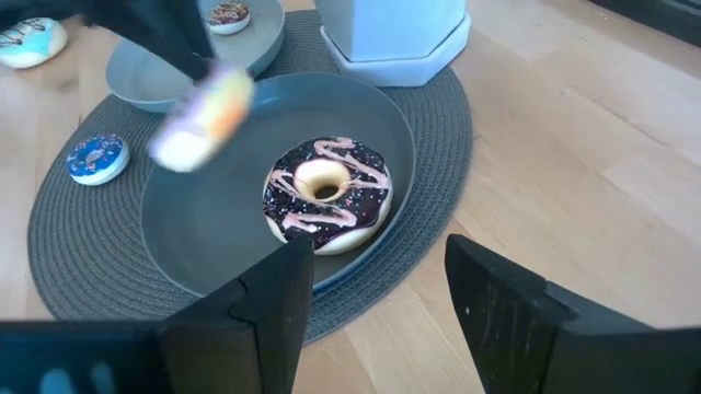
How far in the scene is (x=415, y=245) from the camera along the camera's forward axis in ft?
0.71

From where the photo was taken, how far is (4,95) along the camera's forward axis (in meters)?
0.43

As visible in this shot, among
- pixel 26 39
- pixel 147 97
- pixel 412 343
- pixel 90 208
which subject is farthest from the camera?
pixel 26 39

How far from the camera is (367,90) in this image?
281mm

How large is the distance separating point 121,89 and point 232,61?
0.12m

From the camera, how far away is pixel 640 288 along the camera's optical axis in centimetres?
18.1

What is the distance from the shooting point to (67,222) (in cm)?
28.4

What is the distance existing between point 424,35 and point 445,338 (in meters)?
0.21

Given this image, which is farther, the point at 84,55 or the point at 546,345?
the point at 84,55

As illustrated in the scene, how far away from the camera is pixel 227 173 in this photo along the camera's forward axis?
0.28 metres

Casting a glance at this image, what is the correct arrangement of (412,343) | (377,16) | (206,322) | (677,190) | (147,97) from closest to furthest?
1. (206,322)
2. (412,343)
3. (677,190)
4. (377,16)
5. (147,97)

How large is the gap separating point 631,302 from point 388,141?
0.17 m

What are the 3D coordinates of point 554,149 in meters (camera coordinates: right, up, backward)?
(0.138, 0.033, -0.238)

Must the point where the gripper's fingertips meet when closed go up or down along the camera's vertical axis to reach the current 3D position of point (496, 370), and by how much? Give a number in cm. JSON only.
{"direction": "down", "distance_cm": 1.9}

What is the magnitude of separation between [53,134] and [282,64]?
247mm

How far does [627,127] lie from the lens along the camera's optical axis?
237mm

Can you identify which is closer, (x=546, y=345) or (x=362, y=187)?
(x=546, y=345)

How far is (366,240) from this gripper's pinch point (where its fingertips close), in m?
0.10

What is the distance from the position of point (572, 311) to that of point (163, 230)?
25.9 cm

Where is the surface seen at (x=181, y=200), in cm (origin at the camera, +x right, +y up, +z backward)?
(-13.0, -0.3, -27.2)

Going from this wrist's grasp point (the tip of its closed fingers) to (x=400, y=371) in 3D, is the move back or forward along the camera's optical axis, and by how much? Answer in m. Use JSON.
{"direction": "forward", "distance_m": 0.071}

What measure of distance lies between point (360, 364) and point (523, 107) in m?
0.21

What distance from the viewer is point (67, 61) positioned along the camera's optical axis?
447 millimetres

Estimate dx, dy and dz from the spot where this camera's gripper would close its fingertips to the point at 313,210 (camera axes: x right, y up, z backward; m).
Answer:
(-0.032, 0.011, -0.099)

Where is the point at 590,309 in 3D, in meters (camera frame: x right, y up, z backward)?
(0.043, -0.020, -0.062)

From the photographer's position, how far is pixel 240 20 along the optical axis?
1.288 ft

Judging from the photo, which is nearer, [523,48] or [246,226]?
[246,226]
